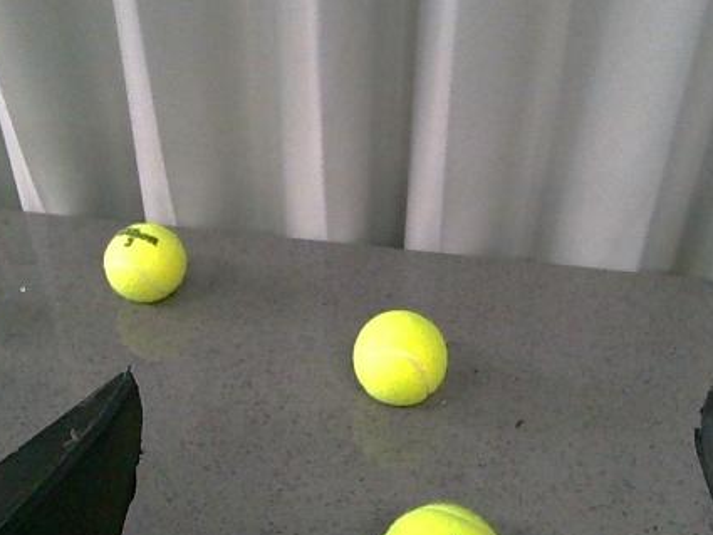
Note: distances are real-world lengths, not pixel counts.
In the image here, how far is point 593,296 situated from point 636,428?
0.547 ft

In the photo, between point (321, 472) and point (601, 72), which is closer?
point (321, 472)

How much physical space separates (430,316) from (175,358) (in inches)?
8.47

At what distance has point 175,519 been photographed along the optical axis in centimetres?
40.4

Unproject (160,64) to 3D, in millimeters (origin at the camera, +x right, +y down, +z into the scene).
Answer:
(-180, -186, 604)

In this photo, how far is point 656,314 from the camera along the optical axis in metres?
0.591

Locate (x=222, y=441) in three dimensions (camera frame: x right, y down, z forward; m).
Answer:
(-0.091, 0.118, 0.455)

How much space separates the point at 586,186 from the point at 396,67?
21.0cm

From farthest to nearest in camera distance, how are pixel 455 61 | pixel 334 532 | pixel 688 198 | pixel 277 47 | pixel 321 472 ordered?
pixel 688 198, pixel 277 47, pixel 455 61, pixel 321 472, pixel 334 532

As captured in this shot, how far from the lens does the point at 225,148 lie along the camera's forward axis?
675 millimetres

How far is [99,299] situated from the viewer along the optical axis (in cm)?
59.1

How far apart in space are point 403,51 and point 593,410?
342 mm

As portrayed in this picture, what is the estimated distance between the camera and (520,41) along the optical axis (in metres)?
0.564

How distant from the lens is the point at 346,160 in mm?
641

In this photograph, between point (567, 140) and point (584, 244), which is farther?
point (584, 244)

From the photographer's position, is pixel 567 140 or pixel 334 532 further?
pixel 567 140

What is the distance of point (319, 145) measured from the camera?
0.626 meters

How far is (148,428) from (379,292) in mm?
237

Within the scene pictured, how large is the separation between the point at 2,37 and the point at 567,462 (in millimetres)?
599

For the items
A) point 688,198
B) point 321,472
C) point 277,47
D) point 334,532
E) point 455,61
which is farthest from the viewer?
point 688,198

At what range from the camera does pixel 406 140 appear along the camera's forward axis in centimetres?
64.1

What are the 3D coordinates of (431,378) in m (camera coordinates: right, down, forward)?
(0.052, 0.076, 0.465)

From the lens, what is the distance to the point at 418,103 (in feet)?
1.979
